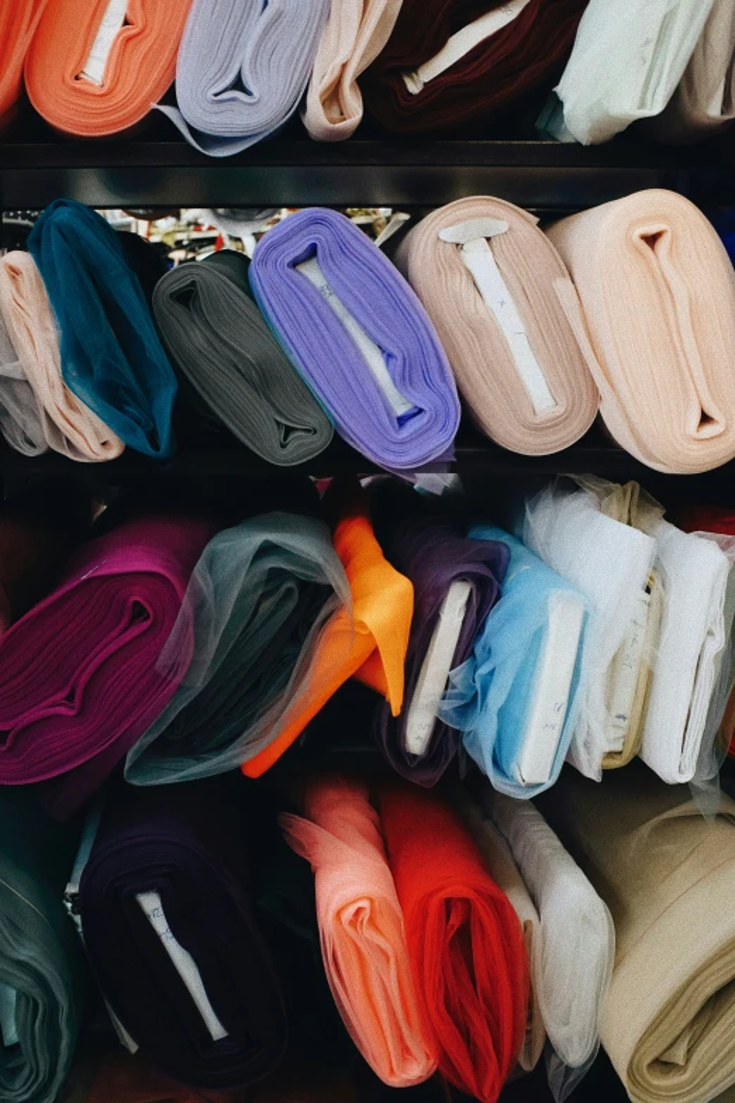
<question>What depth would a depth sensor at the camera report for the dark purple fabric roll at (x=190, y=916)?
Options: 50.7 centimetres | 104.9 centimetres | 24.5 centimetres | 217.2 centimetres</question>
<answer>104.9 centimetres</answer>
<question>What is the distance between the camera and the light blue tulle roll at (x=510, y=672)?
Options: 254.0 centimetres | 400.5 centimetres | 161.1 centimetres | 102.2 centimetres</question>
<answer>102.2 centimetres</answer>
